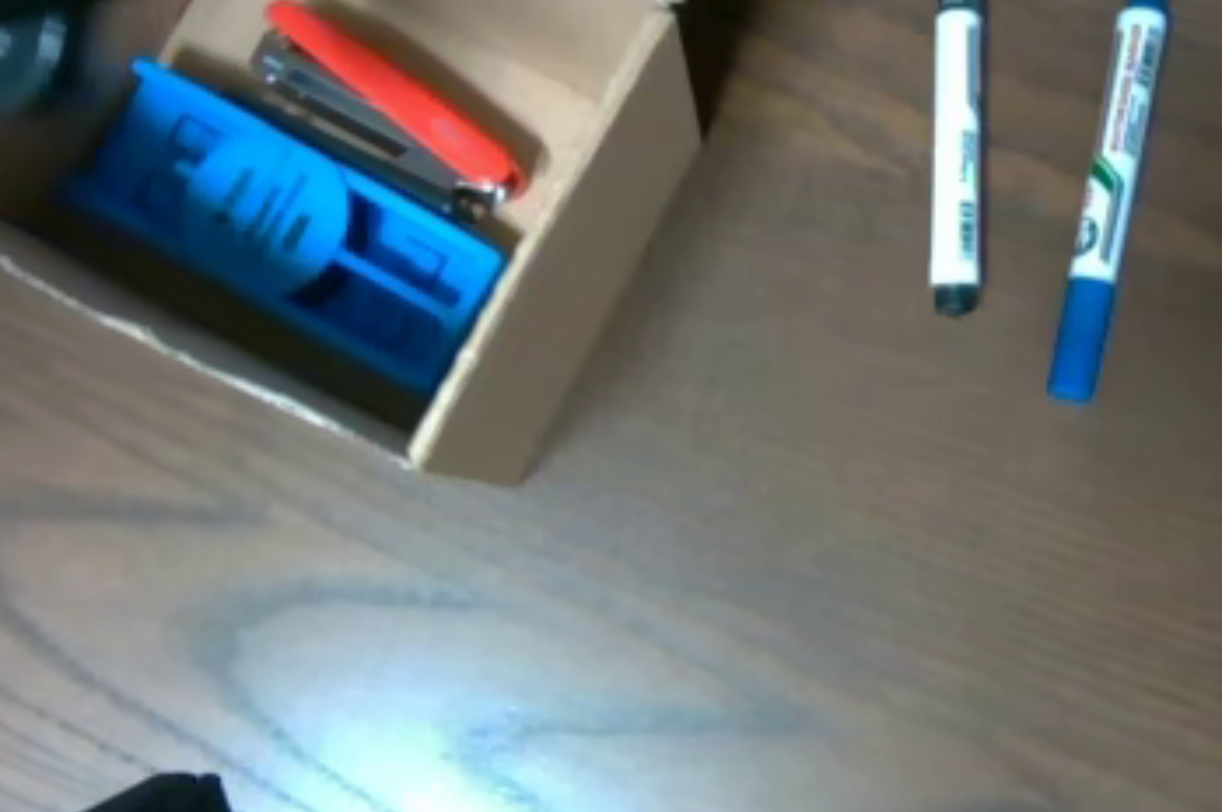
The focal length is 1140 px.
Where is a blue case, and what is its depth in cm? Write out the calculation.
Position in the image: (201, 180)
Edges: (247, 294), (322, 160)
Size in pixels = sqrt((322 - 247)^2 + (294 - 160)^2) = 154 px
True size ≈ 4.9 cm
Distance = focal length * true size / size in pixels = 1140 * 4.9 / 154 = 36.3 cm
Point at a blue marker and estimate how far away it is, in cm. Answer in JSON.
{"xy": [1143, 22], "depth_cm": 37.1}
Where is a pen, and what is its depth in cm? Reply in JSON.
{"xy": [957, 148], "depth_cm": 36.8}
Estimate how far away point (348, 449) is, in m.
0.380
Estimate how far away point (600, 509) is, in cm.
37.5
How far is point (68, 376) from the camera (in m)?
0.386
